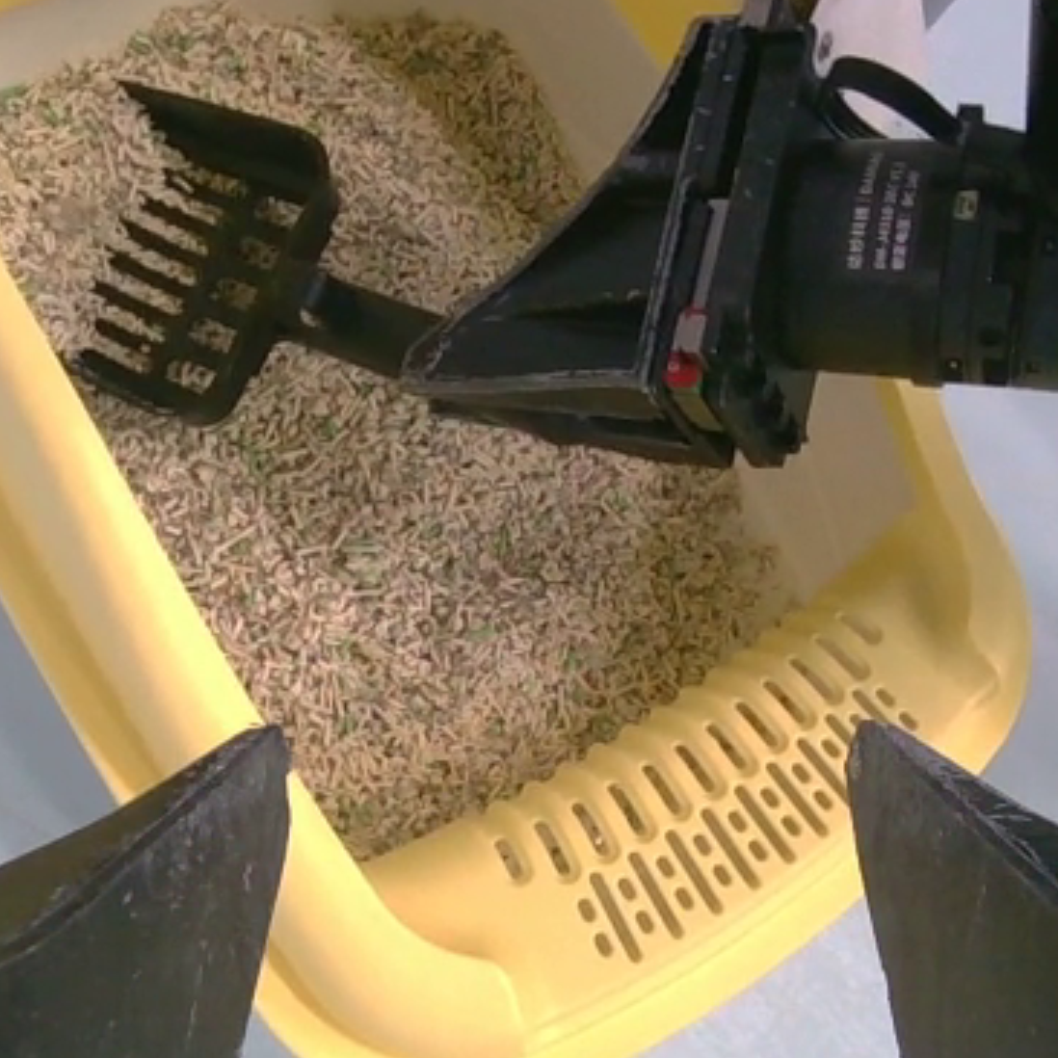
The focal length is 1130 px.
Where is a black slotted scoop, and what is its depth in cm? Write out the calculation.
Position in the image: (212, 281)
Edges: (248, 385), (293, 129)
Span in the image = sqrt((293 - 248)^2 + (385 - 129)^2) = 260 px
Physical span: about 8.5 cm
Depth = focal length * physical span / span in the image = 1130 * 8.5 / 260 = 36.9 cm
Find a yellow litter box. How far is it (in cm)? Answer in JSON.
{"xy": [463, 975], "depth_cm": 27.2}
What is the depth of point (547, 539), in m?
0.40
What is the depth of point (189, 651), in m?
0.25
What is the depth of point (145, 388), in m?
0.36
